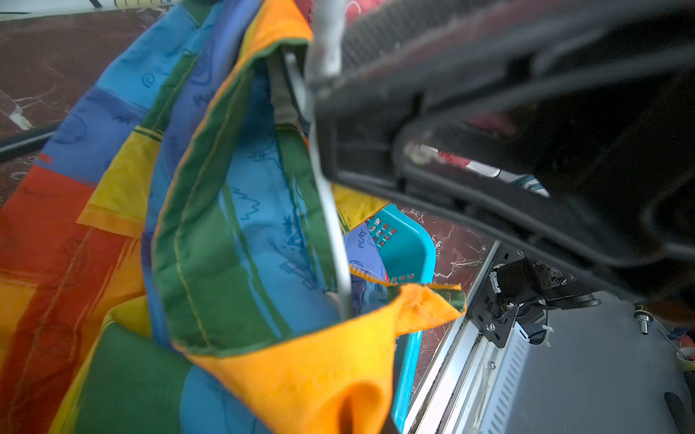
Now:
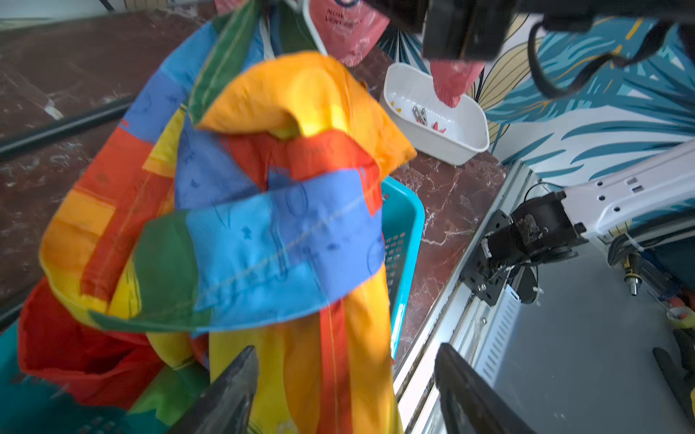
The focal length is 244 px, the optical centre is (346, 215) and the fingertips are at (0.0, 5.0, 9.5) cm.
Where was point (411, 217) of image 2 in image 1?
[421, 258]
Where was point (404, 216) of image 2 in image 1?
[412, 254]
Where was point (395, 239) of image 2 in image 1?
[401, 279]
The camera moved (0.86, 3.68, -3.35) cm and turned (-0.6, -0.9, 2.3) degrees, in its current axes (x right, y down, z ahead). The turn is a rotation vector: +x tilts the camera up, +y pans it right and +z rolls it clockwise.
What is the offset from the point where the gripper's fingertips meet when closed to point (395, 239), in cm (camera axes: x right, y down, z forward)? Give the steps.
Same point in image 1: (401, 279)
Lens distortion: small
With the camera's turn undone = (401, 279) rotated by (0.6, 0.9, -2.3) degrees = (407, 274)
Shift in y = 274 - 239 = 35 px
Pixels from centre = 274 - 215 = 59 px
Depth = (focal length * move down - pixels from centre * move ahead) / shift = (244 * 3.68 - 59 * (-3.35)) / 35 = (897.92 - (-197.65)) / 35 = 1095.57 / 35 = 31.3 cm
Right of the camera ≈ 6.2 cm
Down from the camera ≈ 2.8 cm
Offset = (right, down, depth) - fingertips = (6.2, 2.8, 31.3) - (0.0, 5.0, 9.5) = (6.2, -2.2, 21.8) cm
Between the fingers? no
